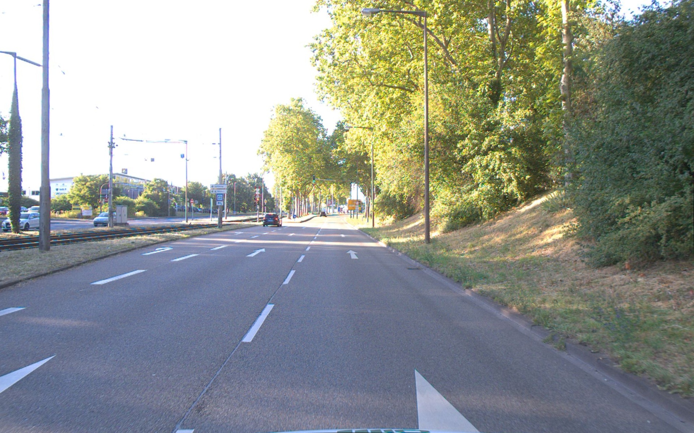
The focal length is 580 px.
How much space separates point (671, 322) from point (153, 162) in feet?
159

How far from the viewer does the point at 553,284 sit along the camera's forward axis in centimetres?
1141

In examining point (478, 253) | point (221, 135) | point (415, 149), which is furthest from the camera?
point (221, 135)

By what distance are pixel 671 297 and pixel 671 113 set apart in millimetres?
4086

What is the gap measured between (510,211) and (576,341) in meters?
20.1

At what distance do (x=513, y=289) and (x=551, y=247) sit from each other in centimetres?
589

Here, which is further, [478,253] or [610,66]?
[478,253]

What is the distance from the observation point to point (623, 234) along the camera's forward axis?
10045 mm

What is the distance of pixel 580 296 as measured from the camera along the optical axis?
976 cm

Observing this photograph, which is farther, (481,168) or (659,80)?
(481,168)

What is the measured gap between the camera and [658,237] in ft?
36.4

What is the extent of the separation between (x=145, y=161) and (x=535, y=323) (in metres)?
45.5

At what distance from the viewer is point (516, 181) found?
87.8ft

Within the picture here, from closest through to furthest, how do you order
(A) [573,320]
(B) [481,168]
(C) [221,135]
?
(A) [573,320]
(B) [481,168]
(C) [221,135]

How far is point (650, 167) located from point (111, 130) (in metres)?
46.5

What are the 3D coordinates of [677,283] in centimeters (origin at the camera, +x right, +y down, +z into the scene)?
(514, 107, 925)

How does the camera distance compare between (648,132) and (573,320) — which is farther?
(648,132)

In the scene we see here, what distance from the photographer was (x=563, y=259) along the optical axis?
46.8ft

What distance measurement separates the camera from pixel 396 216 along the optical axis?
58433mm

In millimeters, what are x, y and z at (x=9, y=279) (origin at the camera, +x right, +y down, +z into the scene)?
(-7363, 1350, 12506)

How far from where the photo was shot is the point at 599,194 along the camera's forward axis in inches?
430

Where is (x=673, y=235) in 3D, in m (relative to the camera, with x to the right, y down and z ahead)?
(5.99, 0.41, 10.89)

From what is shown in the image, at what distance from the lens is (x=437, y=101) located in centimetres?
2994
